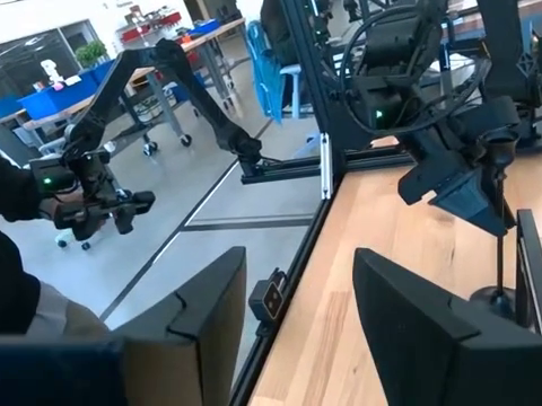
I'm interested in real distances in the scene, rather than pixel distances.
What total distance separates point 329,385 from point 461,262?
0.854 feet

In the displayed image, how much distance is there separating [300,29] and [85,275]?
101.87 inches

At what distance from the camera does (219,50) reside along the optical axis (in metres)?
5.124

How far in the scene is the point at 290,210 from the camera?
247.6 centimetres

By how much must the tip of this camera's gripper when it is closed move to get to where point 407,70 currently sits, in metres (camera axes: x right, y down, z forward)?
(0.127, -0.152, 0.259)

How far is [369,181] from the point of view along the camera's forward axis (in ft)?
2.646

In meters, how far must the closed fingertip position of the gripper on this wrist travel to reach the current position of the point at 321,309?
0.465

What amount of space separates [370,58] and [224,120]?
21.75 inches

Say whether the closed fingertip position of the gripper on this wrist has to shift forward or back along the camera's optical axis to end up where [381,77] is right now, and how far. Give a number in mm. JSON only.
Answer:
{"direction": "forward", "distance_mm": 266}

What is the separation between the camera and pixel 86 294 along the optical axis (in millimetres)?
2468

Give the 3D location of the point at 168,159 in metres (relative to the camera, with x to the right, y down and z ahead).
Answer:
(-1.218, -0.520, 4.361)

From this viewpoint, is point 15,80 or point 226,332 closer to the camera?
point 226,332

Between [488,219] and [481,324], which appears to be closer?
[481,324]

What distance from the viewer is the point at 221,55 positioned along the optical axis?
5195 millimetres

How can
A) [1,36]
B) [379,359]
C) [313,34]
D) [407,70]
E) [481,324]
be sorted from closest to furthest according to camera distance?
[481,324]
[379,359]
[407,70]
[313,34]
[1,36]

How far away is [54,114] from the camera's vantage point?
10.056 feet

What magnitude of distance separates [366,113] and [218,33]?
5178 mm

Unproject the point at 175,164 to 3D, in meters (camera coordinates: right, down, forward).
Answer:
(-1.081, -0.443, 4.148)

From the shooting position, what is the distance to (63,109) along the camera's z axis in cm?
308.3

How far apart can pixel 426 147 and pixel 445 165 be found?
1.16 inches

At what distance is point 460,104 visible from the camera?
14.45 inches

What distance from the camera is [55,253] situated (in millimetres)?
3192

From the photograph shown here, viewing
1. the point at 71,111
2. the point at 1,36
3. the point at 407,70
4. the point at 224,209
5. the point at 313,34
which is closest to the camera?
the point at 407,70

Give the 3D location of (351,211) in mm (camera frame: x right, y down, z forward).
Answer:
(160, 16, 730)

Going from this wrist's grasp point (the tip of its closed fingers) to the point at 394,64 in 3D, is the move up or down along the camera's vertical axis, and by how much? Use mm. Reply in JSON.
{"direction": "up", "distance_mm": 160}

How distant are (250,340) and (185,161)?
3703 mm

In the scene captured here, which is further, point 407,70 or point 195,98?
point 195,98
